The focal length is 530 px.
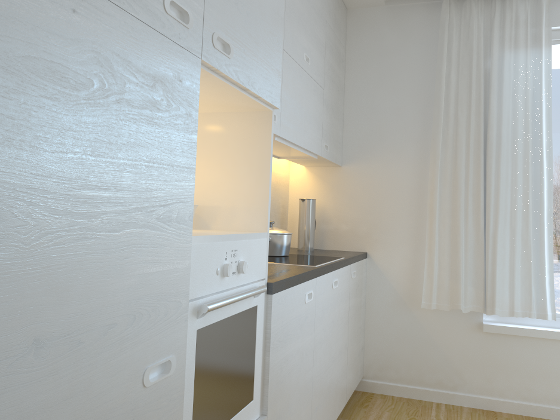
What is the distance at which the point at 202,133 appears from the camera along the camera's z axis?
74.8 inches

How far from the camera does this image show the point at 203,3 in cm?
126

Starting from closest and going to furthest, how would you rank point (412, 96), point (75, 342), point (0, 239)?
point (0, 239)
point (75, 342)
point (412, 96)

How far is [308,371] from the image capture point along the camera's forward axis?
2.31m

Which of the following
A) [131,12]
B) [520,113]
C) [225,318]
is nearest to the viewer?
[131,12]

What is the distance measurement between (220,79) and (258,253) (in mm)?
596

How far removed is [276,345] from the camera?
189 cm

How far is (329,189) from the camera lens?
3.82 m

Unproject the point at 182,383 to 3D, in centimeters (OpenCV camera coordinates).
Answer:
(-23, 40, 124)

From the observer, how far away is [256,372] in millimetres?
1763

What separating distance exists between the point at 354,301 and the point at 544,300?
1151mm

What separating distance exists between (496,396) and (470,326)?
1.48 feet

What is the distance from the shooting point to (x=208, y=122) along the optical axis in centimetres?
189

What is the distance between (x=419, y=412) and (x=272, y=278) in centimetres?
194

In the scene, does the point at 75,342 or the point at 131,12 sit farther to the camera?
the point at 131,12

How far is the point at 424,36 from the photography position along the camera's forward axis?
3.63 meters

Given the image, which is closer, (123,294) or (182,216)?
(123,294)

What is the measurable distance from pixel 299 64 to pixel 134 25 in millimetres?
1807

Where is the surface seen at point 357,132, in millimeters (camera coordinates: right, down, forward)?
(550, -555, 3762)

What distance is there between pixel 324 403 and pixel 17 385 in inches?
81.0

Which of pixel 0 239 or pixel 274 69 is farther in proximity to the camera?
pixel 274 69

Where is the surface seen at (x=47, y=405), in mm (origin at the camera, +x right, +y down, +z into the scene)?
(-360, 303, 829)

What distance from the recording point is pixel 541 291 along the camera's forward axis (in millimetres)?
3287
